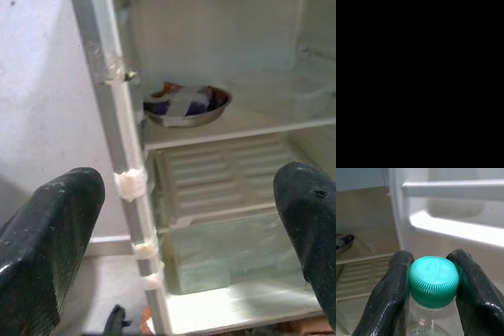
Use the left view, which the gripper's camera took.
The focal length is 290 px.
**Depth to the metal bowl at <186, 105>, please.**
~495 mm.

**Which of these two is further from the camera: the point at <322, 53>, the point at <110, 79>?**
The point at <322, 53>.

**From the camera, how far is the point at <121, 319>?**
~864 mm.

